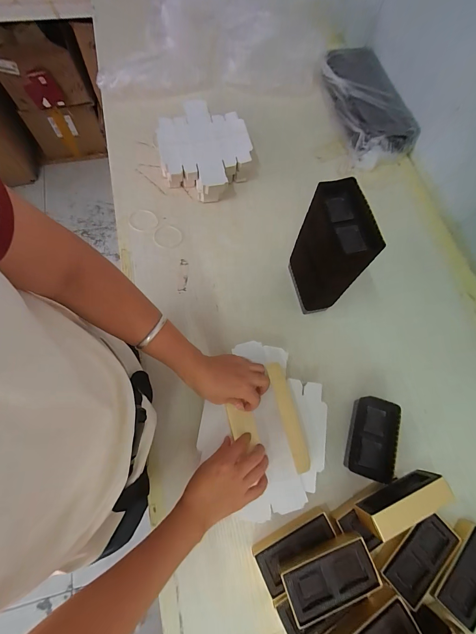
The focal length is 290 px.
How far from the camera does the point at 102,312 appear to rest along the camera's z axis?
0.317 meters

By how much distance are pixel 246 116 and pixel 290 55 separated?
167 millimetres

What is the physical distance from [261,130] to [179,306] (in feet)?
2.057

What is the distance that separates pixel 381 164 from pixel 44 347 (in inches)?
29.62

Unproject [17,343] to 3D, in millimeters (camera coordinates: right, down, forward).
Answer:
(-147, 18, 191)

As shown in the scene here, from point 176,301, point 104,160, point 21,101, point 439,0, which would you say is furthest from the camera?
point 104,160

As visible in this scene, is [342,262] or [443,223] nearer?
[342,262]

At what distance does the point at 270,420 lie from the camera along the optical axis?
0.451 meters

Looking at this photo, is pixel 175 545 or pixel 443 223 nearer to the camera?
pixel 175 545

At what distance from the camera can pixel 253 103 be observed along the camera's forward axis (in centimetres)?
78.9

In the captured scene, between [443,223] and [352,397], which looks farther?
[443,223]

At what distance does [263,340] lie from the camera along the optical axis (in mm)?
525

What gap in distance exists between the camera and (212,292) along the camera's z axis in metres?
0.550

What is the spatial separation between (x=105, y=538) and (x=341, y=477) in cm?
33.9

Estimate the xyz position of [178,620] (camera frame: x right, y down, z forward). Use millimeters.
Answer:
(-80, 409, 384)

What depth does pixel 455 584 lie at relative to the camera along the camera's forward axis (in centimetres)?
38.4

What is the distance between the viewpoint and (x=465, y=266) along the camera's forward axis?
589mm

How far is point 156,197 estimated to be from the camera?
622 millimetres

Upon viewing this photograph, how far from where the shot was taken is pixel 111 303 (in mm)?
311

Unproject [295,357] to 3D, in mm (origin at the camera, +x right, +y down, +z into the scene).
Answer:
(104, 73, 515)

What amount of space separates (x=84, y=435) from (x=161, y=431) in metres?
0.212

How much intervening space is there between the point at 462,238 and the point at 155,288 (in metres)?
0.641

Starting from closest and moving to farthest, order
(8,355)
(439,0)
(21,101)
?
(8,355) < (439,0) < (21,101)
